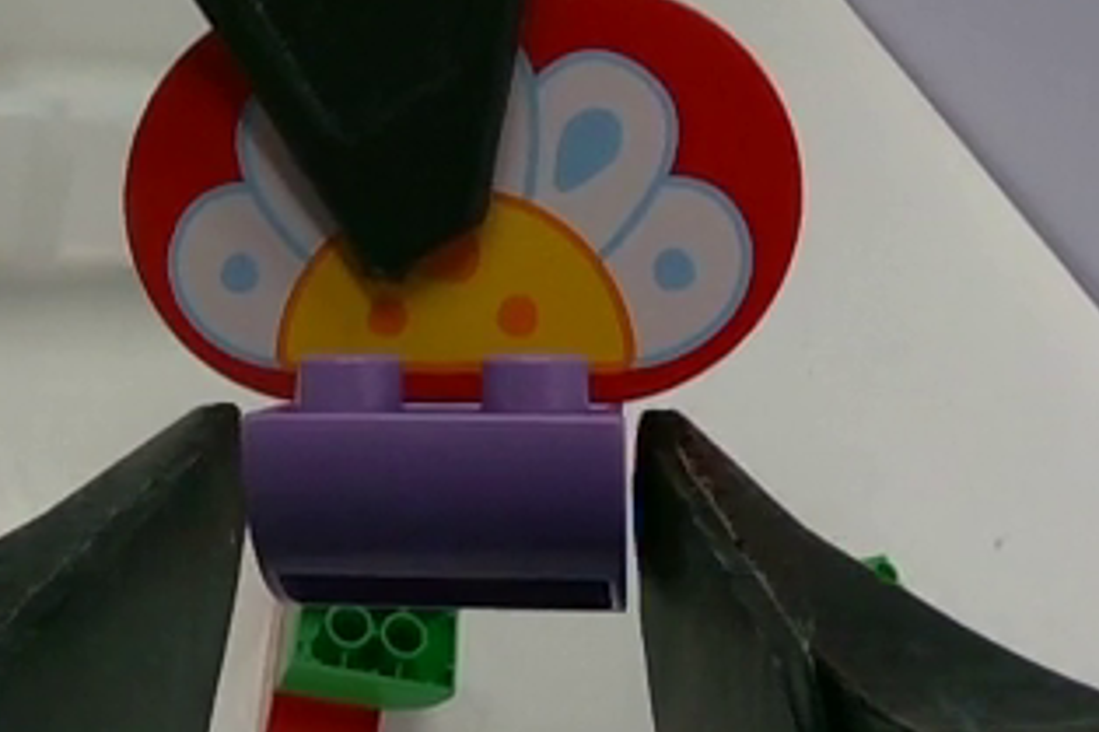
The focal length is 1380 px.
Operator: To stack the purple brick located at (435, 502) on top of the red brick located at (698, 229), which way across the picture must the purple brick located at (435, 502) be moved, left or right?
Robot: right
Operator: Suppose the red brick located at (698, 229) is moved to where the purple brick located at (435, 502) now sits. Which way does it go in the image, left or right?
Robot: left
